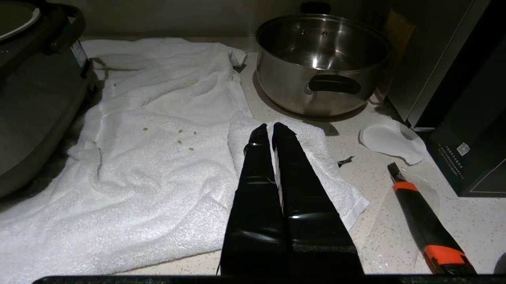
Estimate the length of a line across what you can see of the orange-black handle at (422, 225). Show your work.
Actual span ≈ 3.7 cm
Opposite edges: (411, 233), (436, 216)
Apparent span = √((436 − 411)² + (233 − 216)²) = 30 px
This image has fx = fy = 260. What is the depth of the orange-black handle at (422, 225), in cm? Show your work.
Distance = focal length × actual span / apparent span = 260 × 3.7 / 30 = 32.1 cm
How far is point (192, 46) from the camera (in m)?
0.614
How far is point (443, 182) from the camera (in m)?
0.385
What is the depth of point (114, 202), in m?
0.334
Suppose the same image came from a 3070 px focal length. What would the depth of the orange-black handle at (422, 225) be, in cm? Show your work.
Distance = focal length × actual span / apparent span = 3070 × 3.7 / 30 = 378.6 cm
